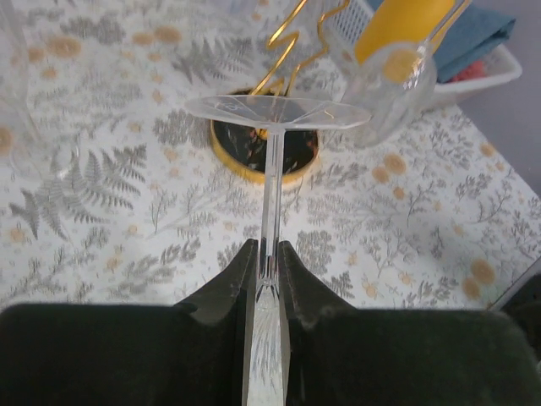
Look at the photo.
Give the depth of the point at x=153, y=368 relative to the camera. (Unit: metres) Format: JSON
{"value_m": 0.033}
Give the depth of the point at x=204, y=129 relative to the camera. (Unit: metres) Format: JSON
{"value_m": 0.447}
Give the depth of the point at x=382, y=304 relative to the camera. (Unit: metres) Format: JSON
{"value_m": 0.407}
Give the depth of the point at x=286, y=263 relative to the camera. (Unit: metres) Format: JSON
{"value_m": 0.114}
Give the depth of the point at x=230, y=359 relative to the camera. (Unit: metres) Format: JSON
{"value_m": 0.062}
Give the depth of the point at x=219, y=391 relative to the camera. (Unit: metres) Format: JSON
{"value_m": 0.064}
